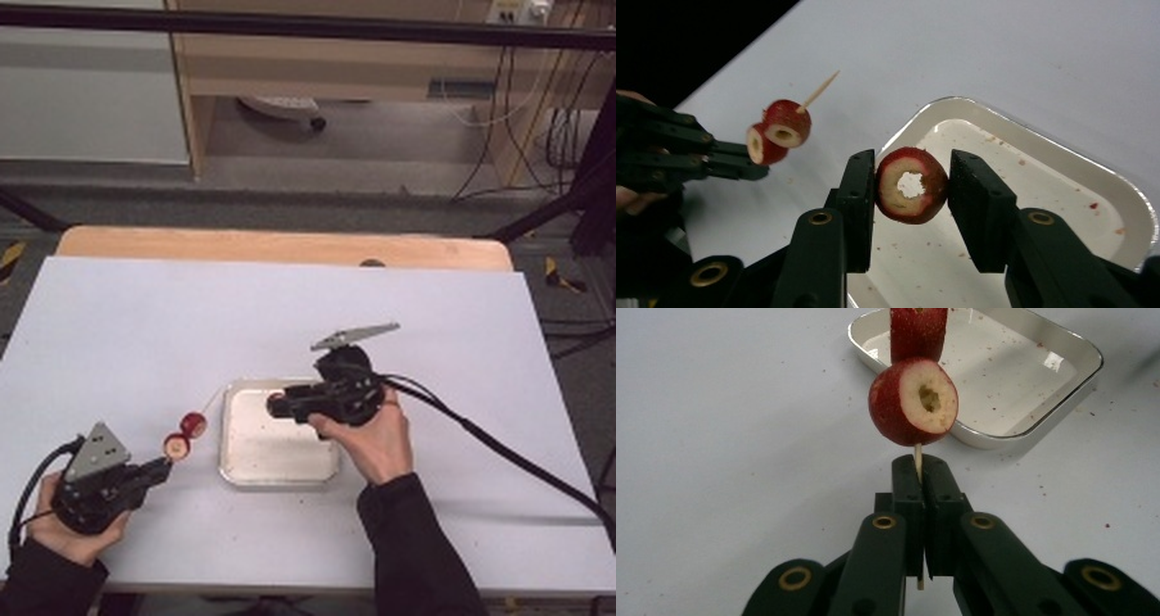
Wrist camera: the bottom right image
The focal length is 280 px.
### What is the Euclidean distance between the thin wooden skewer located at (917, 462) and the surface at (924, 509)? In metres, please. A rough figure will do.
About 0.02 m.

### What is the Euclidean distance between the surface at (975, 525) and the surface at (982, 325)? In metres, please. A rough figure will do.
About 0.23 m.

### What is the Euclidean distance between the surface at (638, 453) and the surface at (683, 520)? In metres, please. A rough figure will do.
About 0.05 m.

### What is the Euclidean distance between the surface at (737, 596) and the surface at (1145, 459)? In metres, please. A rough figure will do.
About 0.24 m.

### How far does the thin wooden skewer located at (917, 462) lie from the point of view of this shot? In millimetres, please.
It's 91 mm away.

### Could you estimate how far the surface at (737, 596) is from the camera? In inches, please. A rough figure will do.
The surface at (737, 596) sits about 5 in away.

